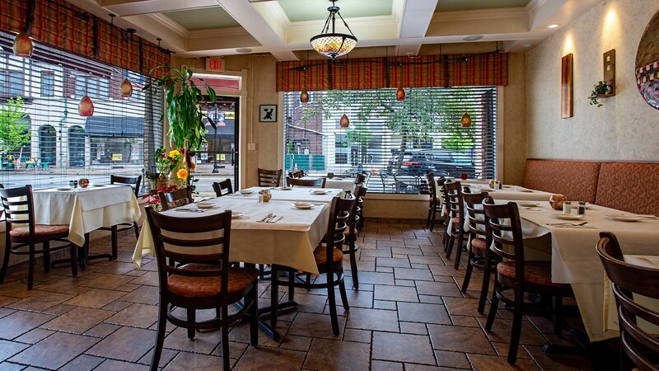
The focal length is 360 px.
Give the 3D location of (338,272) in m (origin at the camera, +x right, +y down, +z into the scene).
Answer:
(0.07, 0.61, 2.56)

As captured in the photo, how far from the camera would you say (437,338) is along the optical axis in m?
2.35

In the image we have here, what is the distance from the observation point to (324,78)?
21.5 ft

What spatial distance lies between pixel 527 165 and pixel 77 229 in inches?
241

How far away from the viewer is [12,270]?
3.60 m

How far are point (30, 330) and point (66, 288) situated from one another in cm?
82

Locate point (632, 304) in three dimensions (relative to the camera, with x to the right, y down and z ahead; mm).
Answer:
(868, 341, 1042)

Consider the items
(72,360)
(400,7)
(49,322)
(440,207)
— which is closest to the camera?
(72,360)

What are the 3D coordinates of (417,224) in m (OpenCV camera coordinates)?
(1.51, 0.67, 6.26)

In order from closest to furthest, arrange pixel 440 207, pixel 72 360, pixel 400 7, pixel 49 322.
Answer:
pixel 72 360 → pixel 49 322 → pixel 400 7 → pixel 440 207

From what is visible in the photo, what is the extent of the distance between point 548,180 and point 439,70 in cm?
253

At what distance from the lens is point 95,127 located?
16.2ft

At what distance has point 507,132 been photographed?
20.2ft

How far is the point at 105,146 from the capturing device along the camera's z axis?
202 inches

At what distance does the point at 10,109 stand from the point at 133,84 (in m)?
2.01

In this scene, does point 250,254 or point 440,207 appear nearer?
point 250,254

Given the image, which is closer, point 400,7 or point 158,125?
point 400,7

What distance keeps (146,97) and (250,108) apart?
5.67 ft

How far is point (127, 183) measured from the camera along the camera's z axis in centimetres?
462

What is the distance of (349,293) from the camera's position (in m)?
3.10

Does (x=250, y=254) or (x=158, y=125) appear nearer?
(x=250, y=254)

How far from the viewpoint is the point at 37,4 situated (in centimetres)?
399

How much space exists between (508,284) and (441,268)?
1.63 metres
